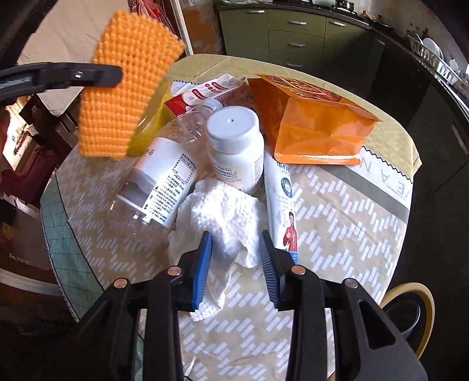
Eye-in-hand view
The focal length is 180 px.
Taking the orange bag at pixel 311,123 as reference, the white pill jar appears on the left side in the photo.
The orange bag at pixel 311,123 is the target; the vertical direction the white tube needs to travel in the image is up.
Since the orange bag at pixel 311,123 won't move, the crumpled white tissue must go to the right in the image to meet it.
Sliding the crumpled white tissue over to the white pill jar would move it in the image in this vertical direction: up.
